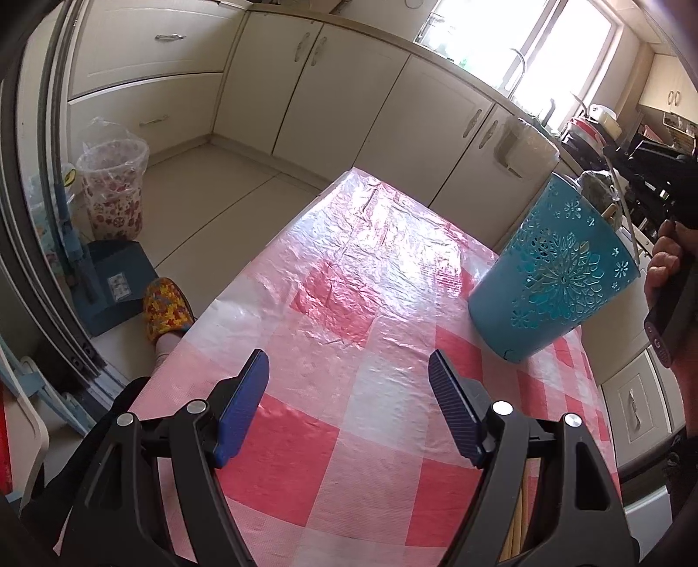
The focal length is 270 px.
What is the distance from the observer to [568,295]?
15.5cm

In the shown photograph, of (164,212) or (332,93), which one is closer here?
(164,212)

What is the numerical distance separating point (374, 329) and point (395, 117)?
981 mm

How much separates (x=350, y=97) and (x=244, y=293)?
40.28 inches

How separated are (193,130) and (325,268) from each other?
1.211m

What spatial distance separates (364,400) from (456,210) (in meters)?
1.086

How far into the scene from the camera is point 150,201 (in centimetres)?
72.0

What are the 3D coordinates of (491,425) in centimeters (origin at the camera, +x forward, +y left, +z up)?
(6.6, -4.5, -4.4)

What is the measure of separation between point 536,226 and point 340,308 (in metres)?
0.172

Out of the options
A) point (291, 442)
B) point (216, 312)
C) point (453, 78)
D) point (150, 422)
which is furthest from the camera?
point (453, 78)

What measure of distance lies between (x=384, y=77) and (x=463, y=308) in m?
0.962

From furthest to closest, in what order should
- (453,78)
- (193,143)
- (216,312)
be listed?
1. (193,143)
2. (453,78)
3. (216,312)

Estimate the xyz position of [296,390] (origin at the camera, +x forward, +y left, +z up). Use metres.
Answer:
(0.126, 0.025, -0.054)

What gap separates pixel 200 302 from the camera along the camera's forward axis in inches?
23.55

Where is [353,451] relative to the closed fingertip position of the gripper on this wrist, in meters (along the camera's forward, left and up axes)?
(-0.015, -0.003, -0.049)

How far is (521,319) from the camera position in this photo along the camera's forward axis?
193 millimetres

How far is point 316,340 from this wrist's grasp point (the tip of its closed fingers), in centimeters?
2.8

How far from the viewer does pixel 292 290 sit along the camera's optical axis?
16.8 centimetres

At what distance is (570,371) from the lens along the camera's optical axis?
0.858ft

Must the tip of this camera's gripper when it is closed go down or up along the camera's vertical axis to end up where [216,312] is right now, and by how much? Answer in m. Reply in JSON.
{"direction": "up", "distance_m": 0.019}

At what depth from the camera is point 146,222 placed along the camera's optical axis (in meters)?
0.663

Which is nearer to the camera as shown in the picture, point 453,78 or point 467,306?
point 467,306

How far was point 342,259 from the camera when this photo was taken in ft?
0.689

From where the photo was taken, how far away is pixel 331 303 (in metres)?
0.176

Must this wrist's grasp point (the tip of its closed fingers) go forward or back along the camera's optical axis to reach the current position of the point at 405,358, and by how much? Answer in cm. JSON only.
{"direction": "forward", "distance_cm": 4.1}

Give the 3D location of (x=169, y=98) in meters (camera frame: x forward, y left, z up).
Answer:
(0.664, 0.668, 0.697)

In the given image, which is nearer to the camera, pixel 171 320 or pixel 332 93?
pixel 171 320
